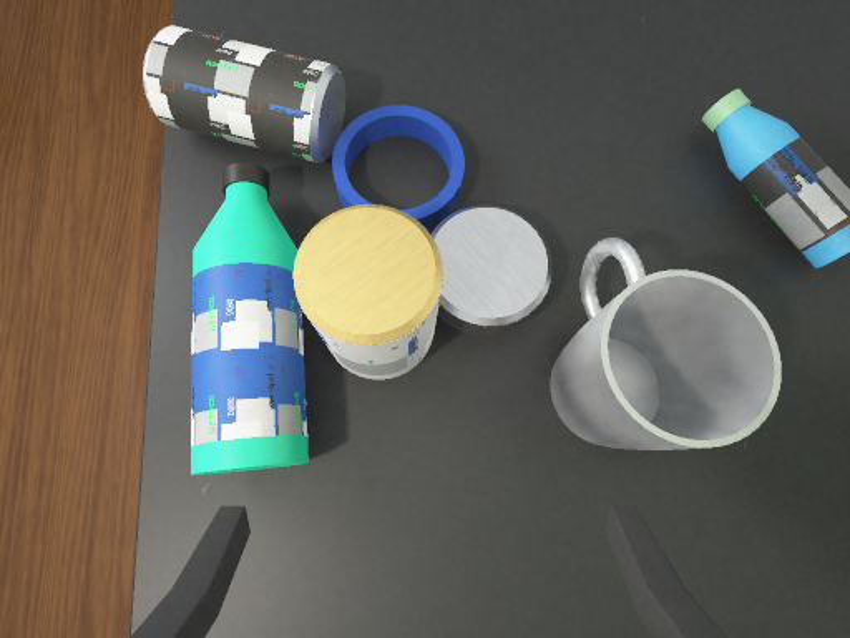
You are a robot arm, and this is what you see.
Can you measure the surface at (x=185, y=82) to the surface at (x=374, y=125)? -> about 12.7 centimetres
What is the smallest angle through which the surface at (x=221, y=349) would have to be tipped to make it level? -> about 11°
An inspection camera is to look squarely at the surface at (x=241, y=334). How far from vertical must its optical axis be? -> about 9°
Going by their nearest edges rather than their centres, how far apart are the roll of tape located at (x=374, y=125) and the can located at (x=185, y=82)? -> about 0.6 centimetres
